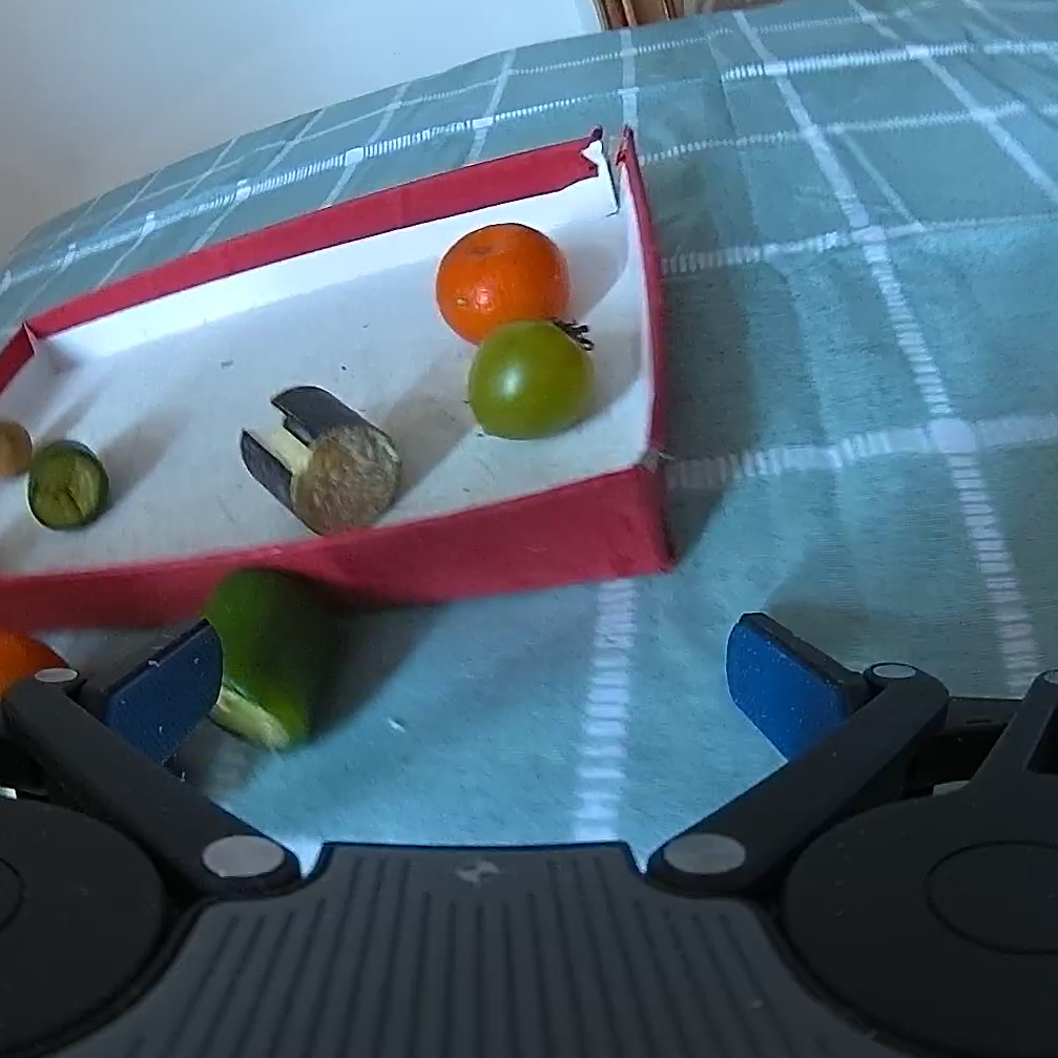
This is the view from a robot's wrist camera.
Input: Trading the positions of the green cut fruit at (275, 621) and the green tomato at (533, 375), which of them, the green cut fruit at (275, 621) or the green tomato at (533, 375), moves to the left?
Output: the green tomato
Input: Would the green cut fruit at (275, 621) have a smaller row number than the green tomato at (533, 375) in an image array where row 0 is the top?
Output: no
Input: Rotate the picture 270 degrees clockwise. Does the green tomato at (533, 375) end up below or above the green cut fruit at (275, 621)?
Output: above
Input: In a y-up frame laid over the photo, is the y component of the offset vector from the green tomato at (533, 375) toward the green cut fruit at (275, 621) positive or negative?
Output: negative
